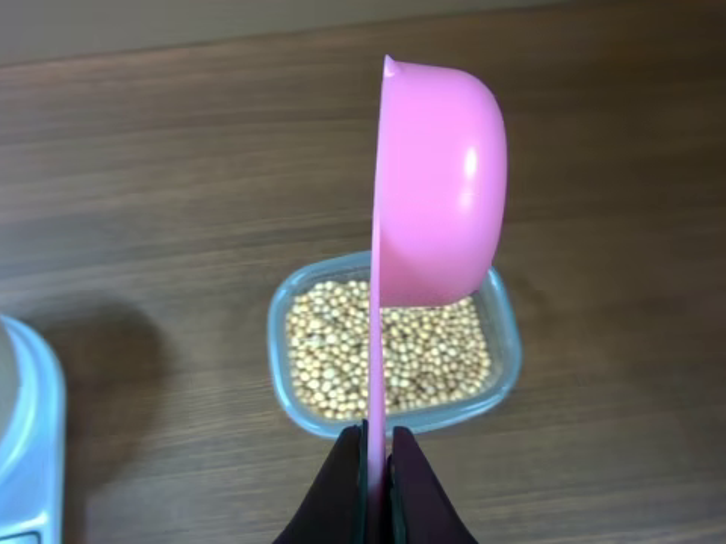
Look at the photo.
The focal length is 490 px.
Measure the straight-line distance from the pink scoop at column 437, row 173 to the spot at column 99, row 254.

About 38.8 cm.

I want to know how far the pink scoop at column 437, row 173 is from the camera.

The pink scoop at column 437, row 173 sits about 10.9 cm away.

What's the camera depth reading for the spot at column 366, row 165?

Close to 45.1 cm.

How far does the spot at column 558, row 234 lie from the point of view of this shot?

I'd say 42.7 cm.

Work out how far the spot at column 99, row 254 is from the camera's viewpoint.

About 41.5 cm.

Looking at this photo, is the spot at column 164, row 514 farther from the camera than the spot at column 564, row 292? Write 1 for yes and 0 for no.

0

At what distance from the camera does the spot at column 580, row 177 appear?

44.9 cm, roughly.

